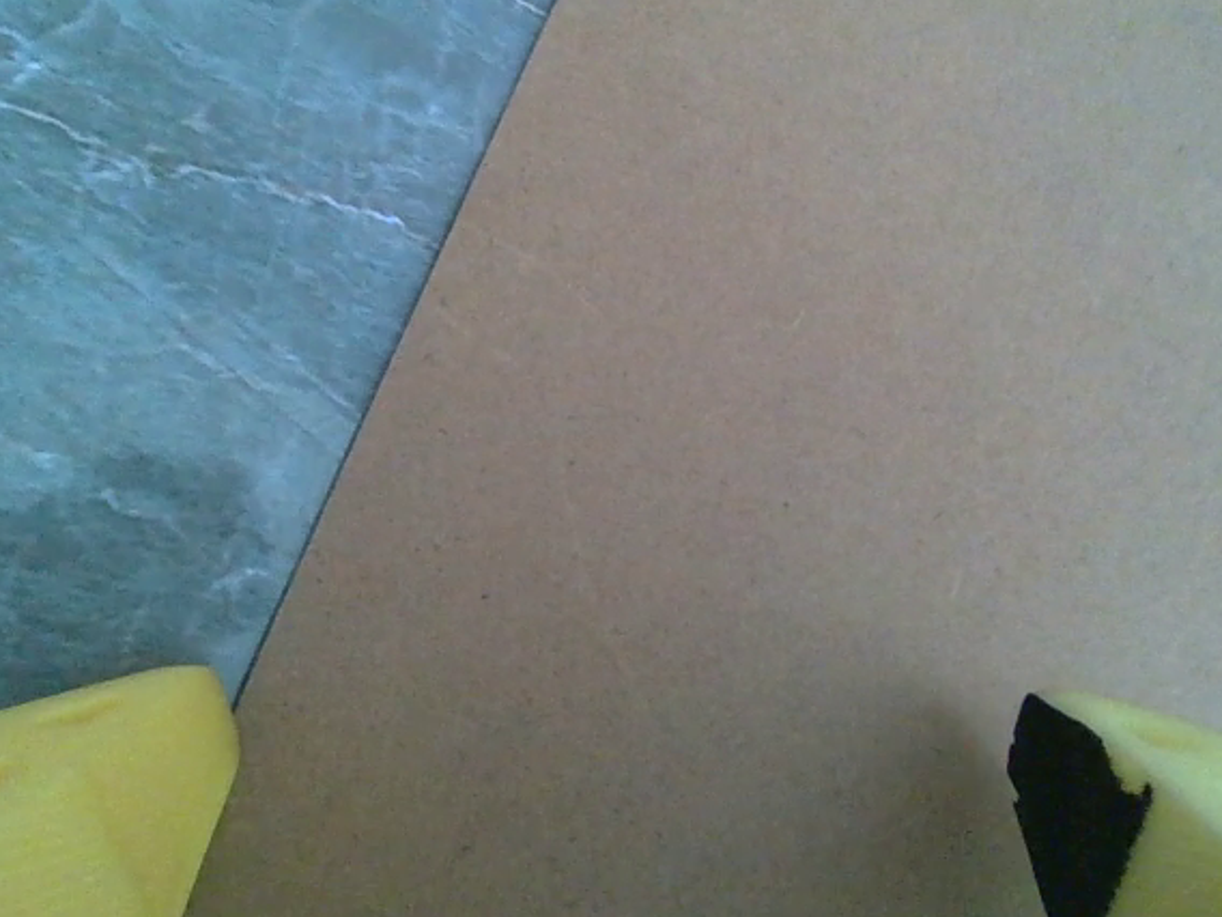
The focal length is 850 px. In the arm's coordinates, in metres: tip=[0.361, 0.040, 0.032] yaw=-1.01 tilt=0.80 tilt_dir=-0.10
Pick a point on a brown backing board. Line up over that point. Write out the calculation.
Brown backing board: at (842, 401)
Spot straight below the gripper: (557, 716)
Error right in the picture ≈ 0.041 m
Error up in the picture ≈ 0.041 m
Picture right, in the arm's axes = (cos(yaw), sin(yaw)) = (cos(-1.01), sin(-1.01)) = (0.532, -0.847)
Picture up, in the arm's axes = (-sin(yaw), cos(yaw)) = (0.847, 0.532)
Move = error right · picture right + error up · picture up = 0.041 · (0.532, -0.847) + 0.041 · (0.847, 0.532) = (0.057, -0.013) m
Target = tip + move = (0.361, 0.040) + (0.057, -0.013) = (0.418, 0.027) m
Length of the move = √(0.057² + (-0.013)²) = 0.058 m
Lined up to begin with (within 0.02 m)? 0.058 ≥ 0.02, so no
